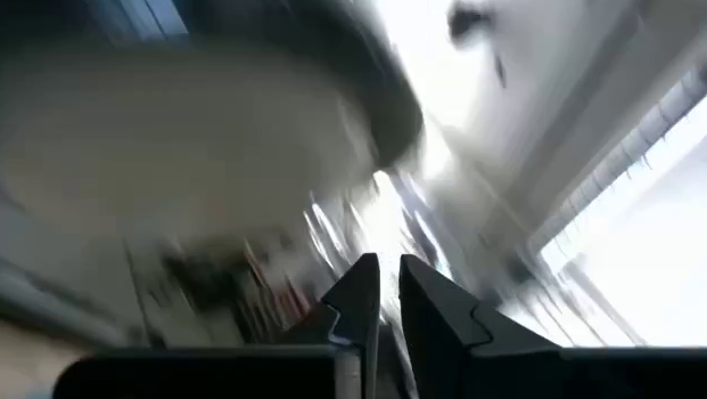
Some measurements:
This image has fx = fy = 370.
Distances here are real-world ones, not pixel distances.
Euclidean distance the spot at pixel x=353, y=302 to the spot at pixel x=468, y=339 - 0.024 m
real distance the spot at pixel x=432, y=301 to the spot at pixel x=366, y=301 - 0.013 m
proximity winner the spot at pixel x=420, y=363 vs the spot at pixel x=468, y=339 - the spot at pixel x=468, y=339
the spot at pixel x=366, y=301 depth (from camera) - 0.074 m
